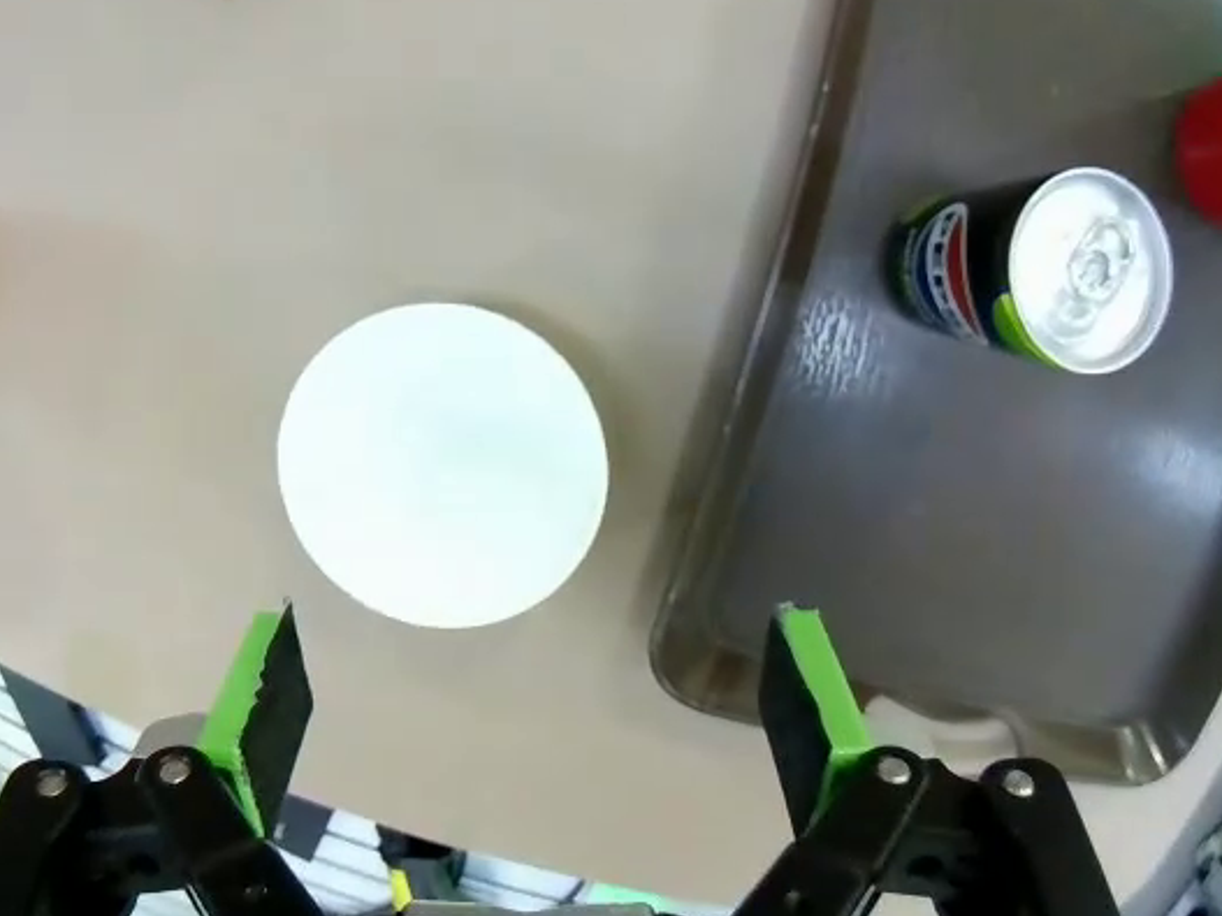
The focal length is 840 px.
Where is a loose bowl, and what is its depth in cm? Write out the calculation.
Position in the image: (446, 469)
Edges: (277, 466), (608, 466)
Size in the image = 608 - 277 = 331 px
Physical size: about 11.2 cm
Distance = focal length * physical size / size in the image = 840 * 11.2 / 331 = 28.4 cm
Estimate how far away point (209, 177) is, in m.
0.318
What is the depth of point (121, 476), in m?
0.347
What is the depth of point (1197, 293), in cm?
27.5
